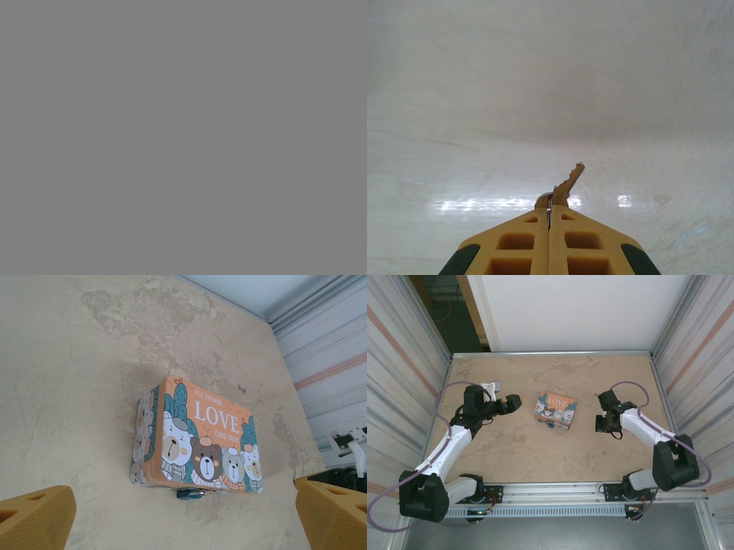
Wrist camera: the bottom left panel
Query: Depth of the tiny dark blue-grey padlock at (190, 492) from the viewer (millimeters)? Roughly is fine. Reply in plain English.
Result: The distance between the lens and the tiny dark blue-grey padlock at (190, 492) is 288 mm.
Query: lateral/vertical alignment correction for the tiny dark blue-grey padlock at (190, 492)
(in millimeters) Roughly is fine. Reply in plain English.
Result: To line the gripper up with the tiny dark blue-grey padlock at (190, 492), it should move 10 mm to the right and 150 mm down.
